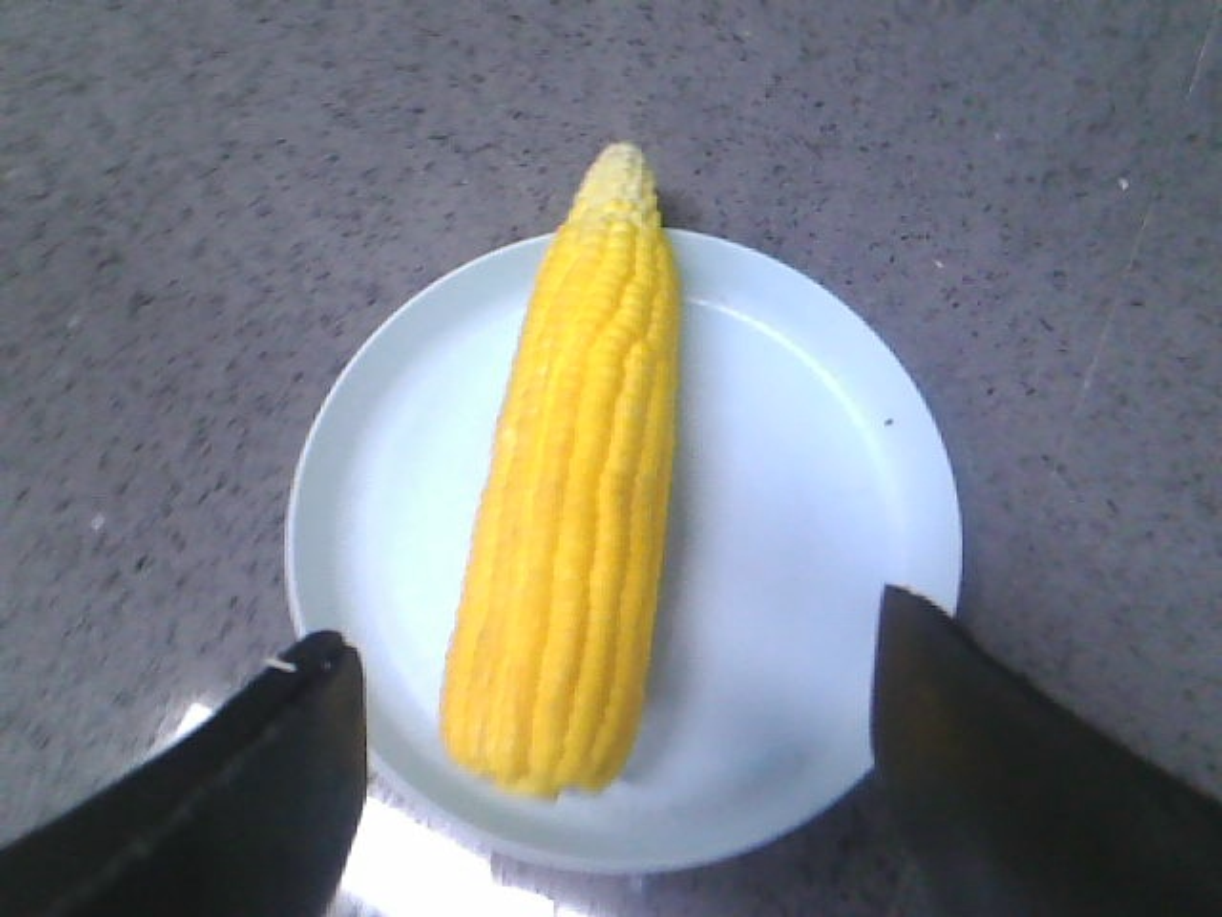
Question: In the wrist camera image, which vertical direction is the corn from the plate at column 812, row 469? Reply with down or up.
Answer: down

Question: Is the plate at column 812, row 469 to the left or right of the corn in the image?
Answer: right

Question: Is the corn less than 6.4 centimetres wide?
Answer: Yes.

